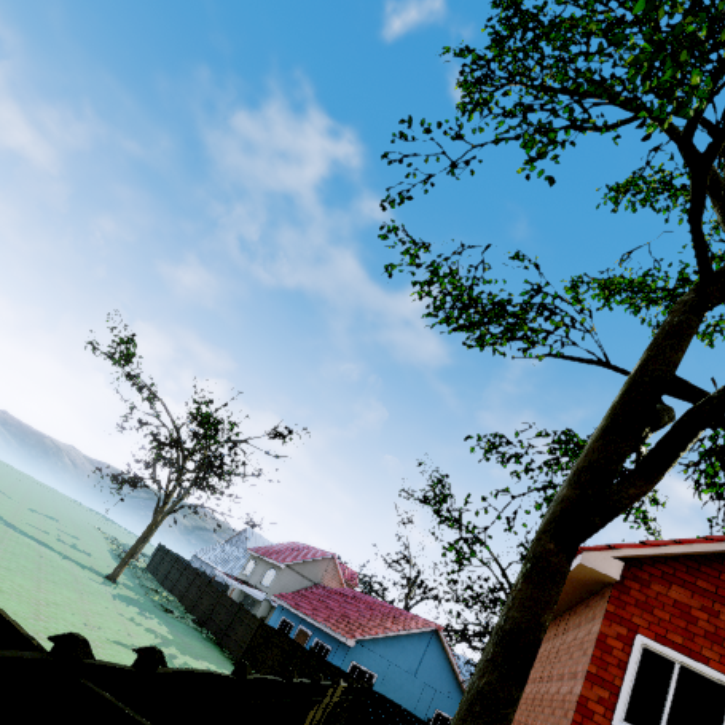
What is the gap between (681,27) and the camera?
226 inches

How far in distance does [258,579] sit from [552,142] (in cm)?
4513

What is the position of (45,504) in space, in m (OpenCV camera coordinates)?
(-36.89, 16.64, 56.38)

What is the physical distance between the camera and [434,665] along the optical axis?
1152 inches

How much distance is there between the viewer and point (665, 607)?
8.01m

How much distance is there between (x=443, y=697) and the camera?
2924 cm

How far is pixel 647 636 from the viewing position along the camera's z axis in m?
7.81

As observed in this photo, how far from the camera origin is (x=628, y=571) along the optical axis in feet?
27.5

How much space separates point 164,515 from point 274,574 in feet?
46.8

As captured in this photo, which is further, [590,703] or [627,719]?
[627,719]

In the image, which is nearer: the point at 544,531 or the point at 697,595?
the point at 544,531

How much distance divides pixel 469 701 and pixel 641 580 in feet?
13.9

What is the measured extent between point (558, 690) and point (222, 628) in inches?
957

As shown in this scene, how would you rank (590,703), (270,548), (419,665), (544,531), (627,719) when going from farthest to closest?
1. (270,548)
2. (419,665)
3. (627,719)
4. (590,703)
5. (544,531)

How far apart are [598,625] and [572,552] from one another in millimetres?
2891

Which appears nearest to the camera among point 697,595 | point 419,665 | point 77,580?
point 697,595

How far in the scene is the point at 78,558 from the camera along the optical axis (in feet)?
99.7

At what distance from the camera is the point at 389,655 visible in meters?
27.8

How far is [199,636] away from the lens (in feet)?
87.0

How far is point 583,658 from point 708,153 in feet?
26.5

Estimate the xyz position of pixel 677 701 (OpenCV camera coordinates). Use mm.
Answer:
(4720, 5125, 7381)

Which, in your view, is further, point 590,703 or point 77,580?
point 77,580

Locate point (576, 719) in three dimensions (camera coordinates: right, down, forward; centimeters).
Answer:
(319, 538, 729)
